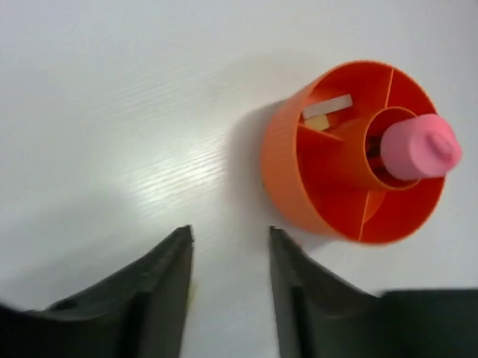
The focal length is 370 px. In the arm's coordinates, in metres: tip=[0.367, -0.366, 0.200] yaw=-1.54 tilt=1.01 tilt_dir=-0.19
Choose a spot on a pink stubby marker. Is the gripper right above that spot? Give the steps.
Pink stubby marker: pixel (420, 148)
Going straight down, the gripper lands at: (167, 232)
Gap right in the picture: about 0.136 m
Gap up in the picture: about 0.052 m
Picture right, in the arm's axes = (cos(yaw), sin(yaw)) = (cos(-1.54), sin(-1.54)) = (0.031, -1.000)
Picture up, in the arm's axes = (-sin(yaw), cos(yaw)) = (1.000, 0.031)
Move = gap right * picture right + gap up * picture up = 0.136 * (0.031, -1.000) + 0.052 * (1.000, 0.031) = (0.056, -0.134) m
New position = tip + move = (0.367, -0.366) + (0.056, -0.134) = (0.423, -0.500) m
Distance to move = sqrt(0.056^2 + (-0.134)^2) = 0.145 m
Lined up (within 0.02 m)? 0.145 >= 0.02, so no
